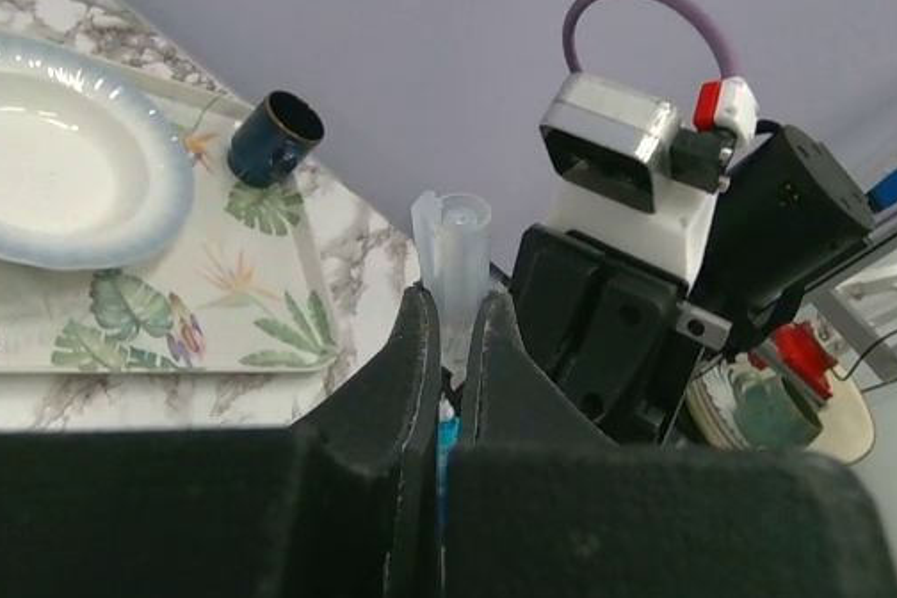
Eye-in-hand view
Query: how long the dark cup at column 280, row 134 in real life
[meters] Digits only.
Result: 0.10
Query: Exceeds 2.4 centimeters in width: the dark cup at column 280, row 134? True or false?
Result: True.
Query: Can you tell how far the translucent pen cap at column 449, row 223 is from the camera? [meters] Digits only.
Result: 0.13
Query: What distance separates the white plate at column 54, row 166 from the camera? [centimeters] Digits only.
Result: 51
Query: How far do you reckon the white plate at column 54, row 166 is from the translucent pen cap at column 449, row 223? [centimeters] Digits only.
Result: 50
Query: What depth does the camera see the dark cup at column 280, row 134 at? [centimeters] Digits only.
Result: 63
